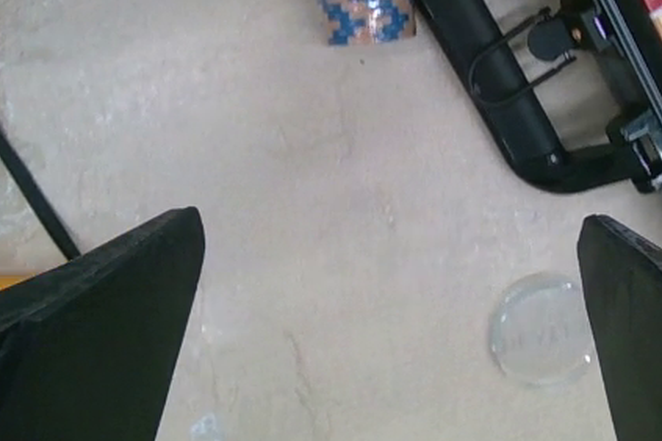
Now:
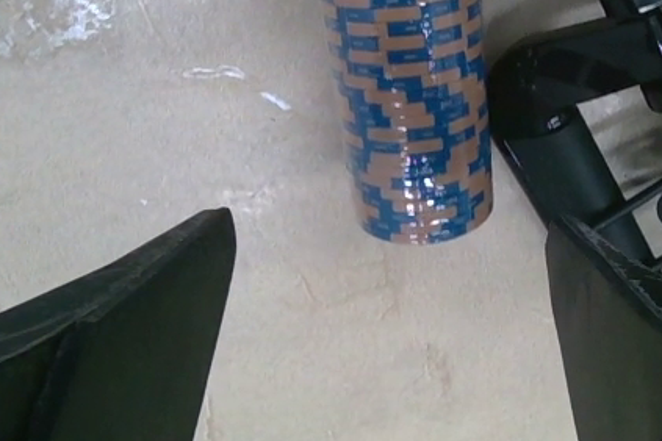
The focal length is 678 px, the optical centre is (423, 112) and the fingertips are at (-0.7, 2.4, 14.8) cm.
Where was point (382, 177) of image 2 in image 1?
out of view
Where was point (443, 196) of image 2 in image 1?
[381, 6]
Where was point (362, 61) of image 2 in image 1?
out of view
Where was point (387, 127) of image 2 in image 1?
out of view
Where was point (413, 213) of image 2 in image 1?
[363, 20]
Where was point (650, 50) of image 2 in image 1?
out of view
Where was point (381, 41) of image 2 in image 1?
out of view
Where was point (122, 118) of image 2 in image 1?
out of view
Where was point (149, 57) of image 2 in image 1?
out of view
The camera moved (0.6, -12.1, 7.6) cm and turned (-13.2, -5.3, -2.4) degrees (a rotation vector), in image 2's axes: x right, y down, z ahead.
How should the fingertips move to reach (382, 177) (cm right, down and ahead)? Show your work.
In image 1: out of view, so can't triangulate
Depth by eye ~ 17.0 cm
Right of the camera = (x - centre x) * depth / focal length = (382 - 423) * 17.0 / 678 = -1.0 cm
Down from the camera = (y - centre y) * depth / focal length = (177 - 112) * 17.0 / 678 = 1.6 cm
Offset = (right, down, depth) - fingertips = (-1.0, 1.6, 17.0) - (-0.7, 2.4, 14.8) = (-0.3, -0.8, 2.2) cm
Would closing now pinch that exact spot? no
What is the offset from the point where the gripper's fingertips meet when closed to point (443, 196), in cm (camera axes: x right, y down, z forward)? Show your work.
In image 1: (381, 6)
Lens distortion: small
With the camera's turn undone = (381, 6) rotated by (13.2, 5.3, 2.4) degrees = (452, -163)
Parallax in y = -163 - 196 = -359 px
Pixels from centre = -163 - 112 = -275 px
Depth = (focal length * move down - pixels from centre * move ahead) / parallax = (678 * (-12.1) - (-275) * 7.6) / (-359) = (-8203.8 - (-2090)) / (-359) = -6113.8 / (-359) = 17.0 cm
Right of the camera = (x - centre x) * depth / focal length = (443 - 423) * 17.0 / 678 = 0.5 cm
Down from the camera = (y - centre y) * depth / focal length = (196 - 112) * 17.0 / 678 = 2.1 cm
Offset = (right, down, depth) - fingertips = (0.5, 2.1, 17.0) - (-0.7, 2.4, 14.8) = (1.2, -0.3, 2.2) cm
Would closing now pinch that exact spot? no
